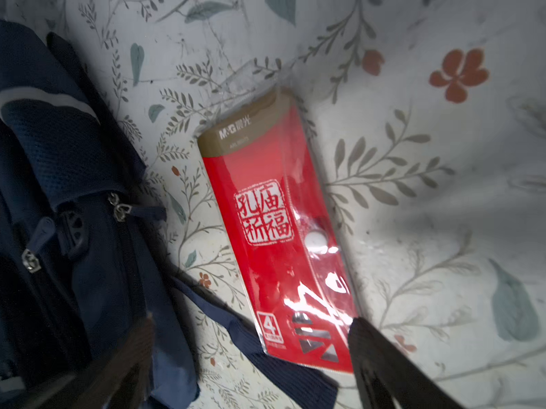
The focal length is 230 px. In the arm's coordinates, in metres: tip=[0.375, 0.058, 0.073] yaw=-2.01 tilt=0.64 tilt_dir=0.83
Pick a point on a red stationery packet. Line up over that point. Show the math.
Red stationery packet: at (277, 229)
Spot straight below the gripper: (304, 265)
Gap right in the image ~ -0.019 m
Gap up in the image ~ 0.017 m
Image right, in the arm's axes = (cos(yaw), sin(yaw)) = (cos(-2.01), sin(-2.01)) = (-0.425, -0.905)
Image up, in the arm's axes = (-sin(yaw), cos(yaw)) = (0.905, -0.425)
Move = gap right * image right + gap up * image up = -0.019 * (-0.425, -0.905) + 0.017 * (0.905, -0.425) = (0.023, 0.010) m
Goal = tip + move = (0.375, 0.058) + (0.023, 0.010) = (0.398, 0.068) m
Distance to move = sqrt(0.023**2 + 0.010**2) = 0.025 m
Lined up before moving (within 0.02 m)? 0.025 >= 0.02, so no
